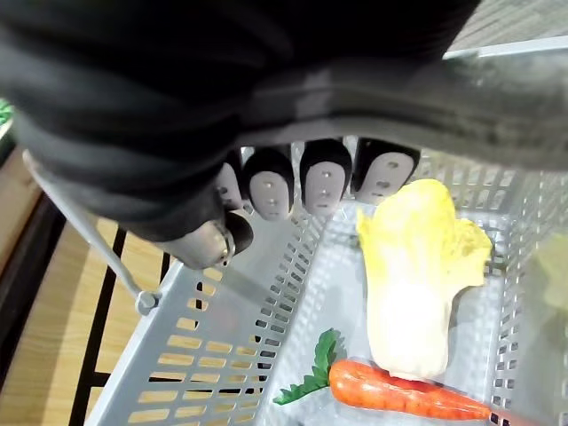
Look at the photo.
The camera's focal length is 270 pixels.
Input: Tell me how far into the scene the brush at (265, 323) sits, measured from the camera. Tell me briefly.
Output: I can't find the brush in this picture.
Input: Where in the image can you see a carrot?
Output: (403, 394)
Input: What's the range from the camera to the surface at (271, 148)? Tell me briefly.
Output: Estimated at 8.4 cm.
